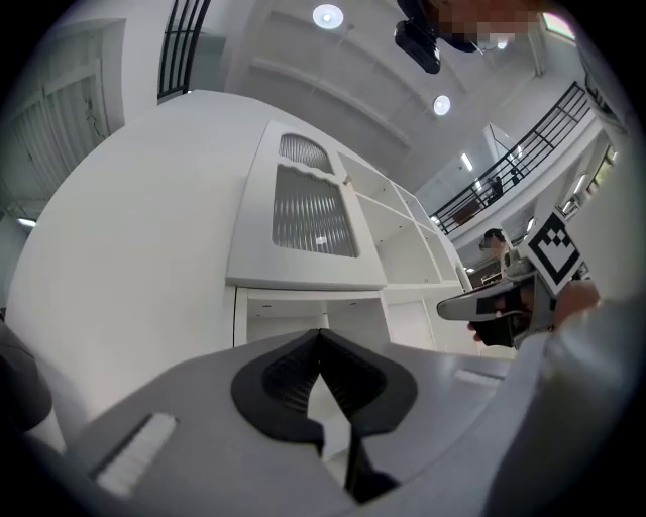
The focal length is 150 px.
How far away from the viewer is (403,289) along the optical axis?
36.2 centimetres

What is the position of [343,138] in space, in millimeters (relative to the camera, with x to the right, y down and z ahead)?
(561, -2929, 3210)

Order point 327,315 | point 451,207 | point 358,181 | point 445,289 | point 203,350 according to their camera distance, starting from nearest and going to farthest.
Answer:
point 203,350 < point 327,315 < point 445,289 < point 358,181 < point 451,207

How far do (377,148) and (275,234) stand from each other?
4485mm

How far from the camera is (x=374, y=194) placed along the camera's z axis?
86.7 cm

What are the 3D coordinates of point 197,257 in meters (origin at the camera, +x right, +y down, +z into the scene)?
(-0.366, 0.004, 0.378)

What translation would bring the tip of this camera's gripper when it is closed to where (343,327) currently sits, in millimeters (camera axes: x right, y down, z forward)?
(52, 136, 271)

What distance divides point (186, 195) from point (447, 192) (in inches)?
247.66

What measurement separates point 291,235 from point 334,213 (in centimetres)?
13.9

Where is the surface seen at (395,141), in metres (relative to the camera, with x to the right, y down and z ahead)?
(1.929, -2.993, 3.182)

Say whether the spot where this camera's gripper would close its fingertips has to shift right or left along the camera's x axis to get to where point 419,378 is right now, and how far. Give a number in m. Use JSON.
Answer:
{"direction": "right", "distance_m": 0.033}

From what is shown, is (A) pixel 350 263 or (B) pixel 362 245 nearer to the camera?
(A) pixel 350 263

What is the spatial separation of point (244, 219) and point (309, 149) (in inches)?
16.12

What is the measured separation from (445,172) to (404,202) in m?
4.87

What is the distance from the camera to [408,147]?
328.5 cm

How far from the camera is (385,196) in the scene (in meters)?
0.81

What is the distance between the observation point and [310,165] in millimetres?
409

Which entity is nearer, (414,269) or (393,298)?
(393,298)

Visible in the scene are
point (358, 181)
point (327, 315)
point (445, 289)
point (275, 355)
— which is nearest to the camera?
point (275, 355)

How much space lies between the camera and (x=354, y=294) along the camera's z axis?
10.81 inches

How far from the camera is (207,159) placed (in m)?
0.55

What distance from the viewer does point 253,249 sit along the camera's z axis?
0.672 ft

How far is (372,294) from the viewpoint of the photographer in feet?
0.97

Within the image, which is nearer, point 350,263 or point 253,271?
point 253,271

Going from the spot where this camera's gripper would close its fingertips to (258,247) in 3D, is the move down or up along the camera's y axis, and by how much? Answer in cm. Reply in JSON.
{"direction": "up", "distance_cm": 6.6}

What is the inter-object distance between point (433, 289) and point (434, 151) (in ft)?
15.57

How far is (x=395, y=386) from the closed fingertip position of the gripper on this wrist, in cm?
6.8
